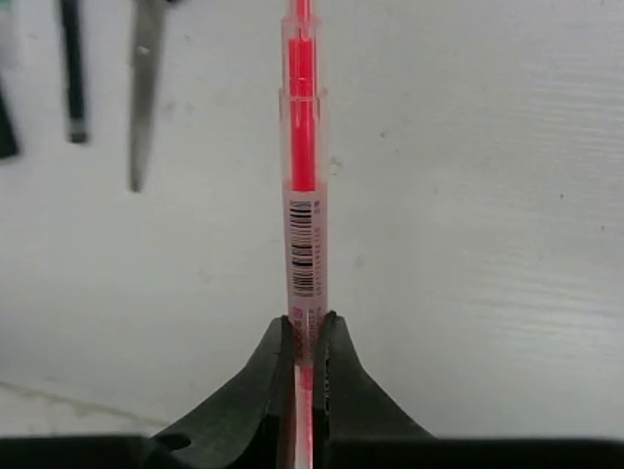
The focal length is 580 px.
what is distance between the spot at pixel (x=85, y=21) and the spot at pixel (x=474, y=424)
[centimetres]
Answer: Approximately 27.7 centimetres.
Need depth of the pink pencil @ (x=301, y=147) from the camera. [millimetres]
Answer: Approximately 121 millimetres.
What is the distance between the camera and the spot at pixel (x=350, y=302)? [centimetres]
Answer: Approximately 28.4 centimetres.
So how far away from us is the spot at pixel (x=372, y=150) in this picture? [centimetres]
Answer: Approximately 26.1 centimetres.
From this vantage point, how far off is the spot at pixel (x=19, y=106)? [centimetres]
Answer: Approximately 32.5 centimetres.
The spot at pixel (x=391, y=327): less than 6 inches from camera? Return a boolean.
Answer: False
